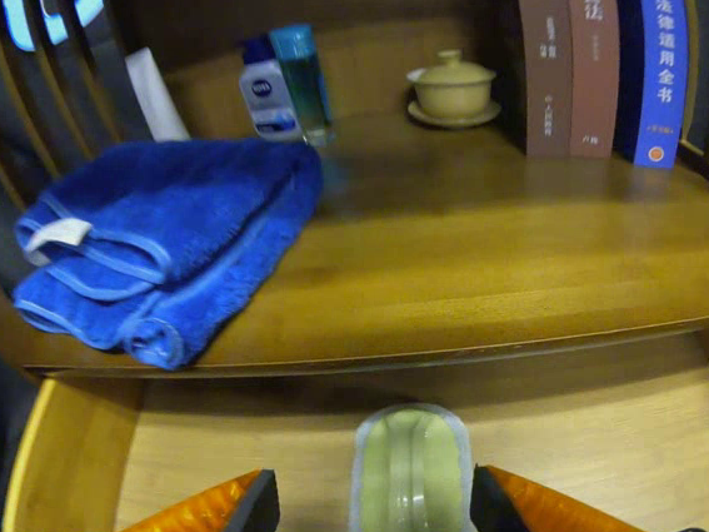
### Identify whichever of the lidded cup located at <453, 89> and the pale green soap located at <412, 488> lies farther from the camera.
Between the lidded cup located at <453, 89> and the pale green soap located at <412, 488>, the one lying at greater depth is the lidded cup.

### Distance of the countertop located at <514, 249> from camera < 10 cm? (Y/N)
N

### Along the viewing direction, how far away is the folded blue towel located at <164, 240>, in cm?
The distance between the lens and the folded blue towel located at <164, 240> is 18.4 cm.

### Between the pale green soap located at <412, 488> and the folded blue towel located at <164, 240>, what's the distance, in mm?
The vector from the pale green soap located at <412, 488> to the folded blue towel located at <164, 240> has a length of 196 mm.

